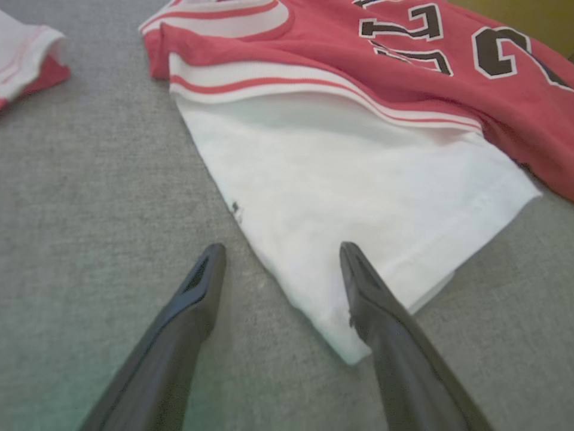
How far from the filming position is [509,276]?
126 mm

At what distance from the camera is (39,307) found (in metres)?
0.07

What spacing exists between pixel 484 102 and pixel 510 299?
10.4 centimetres

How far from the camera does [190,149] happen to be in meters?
0.12

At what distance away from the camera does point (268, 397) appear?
0.08m

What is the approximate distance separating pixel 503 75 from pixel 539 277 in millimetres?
129

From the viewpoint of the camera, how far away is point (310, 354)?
0.299 feet

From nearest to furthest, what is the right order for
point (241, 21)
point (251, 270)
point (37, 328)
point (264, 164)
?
1. point (37, 328)
2. point (251, 270)
3. point (264, 164)
4. point (241, 21)

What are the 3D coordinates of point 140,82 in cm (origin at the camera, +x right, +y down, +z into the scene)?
(-6.4, -5.8, 12.8)

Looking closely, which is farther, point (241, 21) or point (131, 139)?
point (241, 21)

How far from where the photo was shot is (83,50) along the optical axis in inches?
4.86

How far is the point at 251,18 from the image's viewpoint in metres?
0.17

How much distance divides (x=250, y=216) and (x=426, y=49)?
0.600 feet

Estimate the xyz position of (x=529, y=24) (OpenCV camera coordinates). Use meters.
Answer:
(0.467, -0.368, 0.559)

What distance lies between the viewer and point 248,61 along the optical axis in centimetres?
13.8

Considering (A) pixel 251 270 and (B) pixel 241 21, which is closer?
(A) pixel 251 270

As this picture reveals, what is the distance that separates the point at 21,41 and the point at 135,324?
0.11 metres

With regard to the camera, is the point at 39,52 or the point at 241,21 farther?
the point at 241,21

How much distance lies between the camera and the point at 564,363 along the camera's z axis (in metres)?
0.11

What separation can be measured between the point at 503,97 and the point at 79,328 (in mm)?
232

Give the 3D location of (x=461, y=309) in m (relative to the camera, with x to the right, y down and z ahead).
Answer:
(0.067, 0.036, 0.110)

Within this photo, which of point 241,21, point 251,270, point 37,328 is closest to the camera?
point 37,328

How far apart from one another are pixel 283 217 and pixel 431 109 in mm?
106
